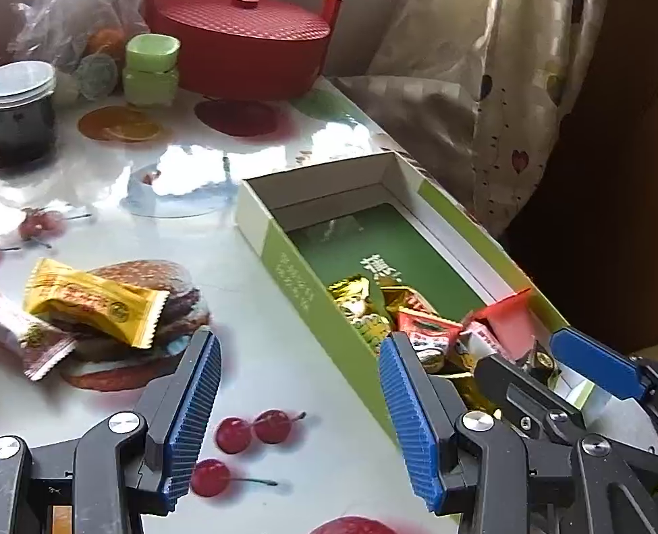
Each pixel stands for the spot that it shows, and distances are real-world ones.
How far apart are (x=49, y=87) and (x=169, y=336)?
8.77 inches

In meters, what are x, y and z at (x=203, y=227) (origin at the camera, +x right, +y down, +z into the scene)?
(-0.085, -0.026, 0.273)

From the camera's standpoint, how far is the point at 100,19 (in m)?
0.308

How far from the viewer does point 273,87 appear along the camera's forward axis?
411mm

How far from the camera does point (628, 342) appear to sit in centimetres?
80.4

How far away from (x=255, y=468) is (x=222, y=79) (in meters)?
0.359

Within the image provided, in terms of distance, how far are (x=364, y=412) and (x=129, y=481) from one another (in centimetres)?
16.9

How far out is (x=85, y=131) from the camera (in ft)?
0.995

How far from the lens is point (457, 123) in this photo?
0.635 meters

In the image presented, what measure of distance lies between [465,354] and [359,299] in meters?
0.073

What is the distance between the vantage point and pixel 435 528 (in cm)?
18.3

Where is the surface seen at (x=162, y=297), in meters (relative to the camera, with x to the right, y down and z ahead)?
(-0.092, 0.018, 0.216)

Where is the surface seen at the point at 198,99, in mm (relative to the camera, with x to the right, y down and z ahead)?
(-133, -171, 385)

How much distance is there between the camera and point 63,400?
0.168 m

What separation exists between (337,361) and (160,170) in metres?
0.197

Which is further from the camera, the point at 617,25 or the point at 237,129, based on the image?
the point at 617,25

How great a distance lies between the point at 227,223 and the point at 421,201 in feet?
0.518

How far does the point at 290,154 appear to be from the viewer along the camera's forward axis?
36.1cm

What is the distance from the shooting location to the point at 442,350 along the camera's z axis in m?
0.211

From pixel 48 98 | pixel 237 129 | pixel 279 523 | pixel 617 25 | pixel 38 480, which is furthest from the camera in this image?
pixel 617 25

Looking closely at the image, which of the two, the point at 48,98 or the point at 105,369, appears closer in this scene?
the point at 105,369

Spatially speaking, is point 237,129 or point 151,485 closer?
point 151,485

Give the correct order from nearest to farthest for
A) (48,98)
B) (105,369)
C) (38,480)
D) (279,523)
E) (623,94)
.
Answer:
(38,480), (279,523), (105,369), (48,98), (623,94)
